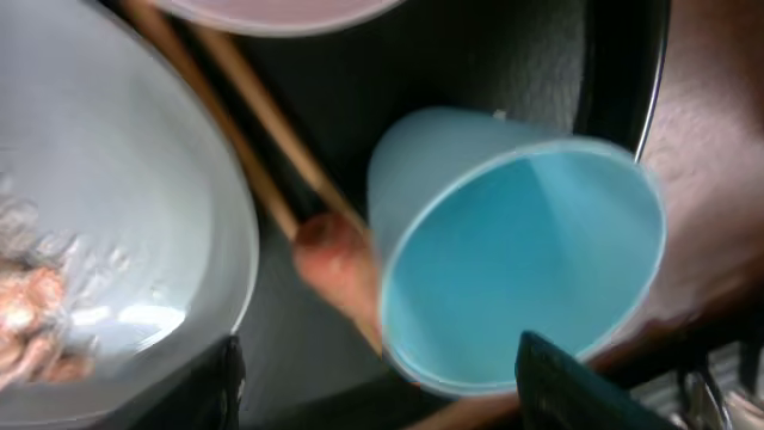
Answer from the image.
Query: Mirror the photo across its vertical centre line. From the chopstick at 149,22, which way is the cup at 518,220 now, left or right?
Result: left
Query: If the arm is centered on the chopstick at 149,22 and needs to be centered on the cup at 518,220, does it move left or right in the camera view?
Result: right
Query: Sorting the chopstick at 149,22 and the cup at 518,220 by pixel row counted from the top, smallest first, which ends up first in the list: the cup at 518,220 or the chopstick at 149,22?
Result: the chopstick
